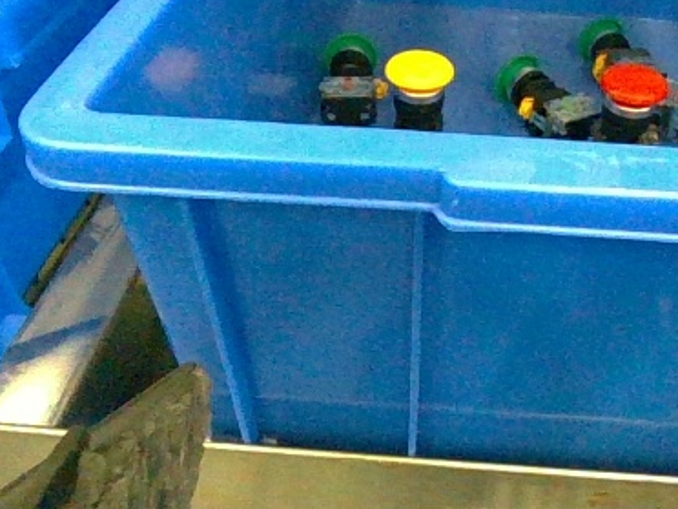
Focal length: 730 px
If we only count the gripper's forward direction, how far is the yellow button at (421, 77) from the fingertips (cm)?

34.2 cm

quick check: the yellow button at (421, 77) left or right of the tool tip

Left

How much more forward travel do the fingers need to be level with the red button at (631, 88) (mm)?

339 mm

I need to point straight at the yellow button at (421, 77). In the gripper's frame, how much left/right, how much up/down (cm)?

Left: 1.8 cm, down: 6.3 cm

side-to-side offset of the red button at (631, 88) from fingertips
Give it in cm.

Right: 10.5 cm

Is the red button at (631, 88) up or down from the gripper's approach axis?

Down

